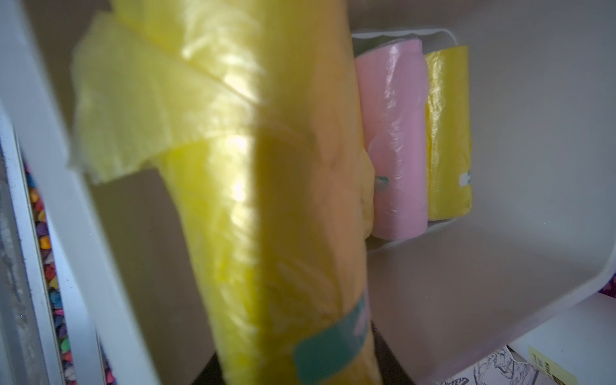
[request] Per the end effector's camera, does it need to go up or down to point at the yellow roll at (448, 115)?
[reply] up
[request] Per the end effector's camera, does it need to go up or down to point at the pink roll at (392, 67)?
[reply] up
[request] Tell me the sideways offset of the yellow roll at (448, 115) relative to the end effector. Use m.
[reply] right: 0.112 m
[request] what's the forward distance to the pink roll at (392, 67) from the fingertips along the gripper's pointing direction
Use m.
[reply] ~0.100 m
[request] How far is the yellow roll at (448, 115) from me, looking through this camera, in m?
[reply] ~0.169 m
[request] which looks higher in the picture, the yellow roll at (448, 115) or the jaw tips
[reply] the yellow roll at (448, 115)
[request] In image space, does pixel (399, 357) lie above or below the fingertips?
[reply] below
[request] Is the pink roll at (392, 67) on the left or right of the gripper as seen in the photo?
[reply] right
